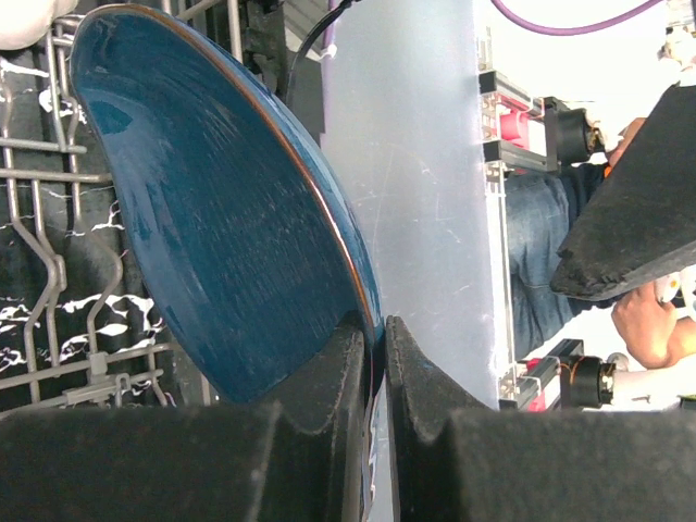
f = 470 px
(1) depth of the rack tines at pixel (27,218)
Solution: roughly 25.0 centimeters
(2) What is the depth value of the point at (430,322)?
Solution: roughly 57.4 centimeters
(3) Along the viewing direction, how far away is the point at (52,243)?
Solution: roughly 25.8 centimeters
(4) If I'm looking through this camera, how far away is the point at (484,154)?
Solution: roughly 73.1 centimeters
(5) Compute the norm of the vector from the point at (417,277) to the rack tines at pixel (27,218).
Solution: roughly 39.1 centimeters
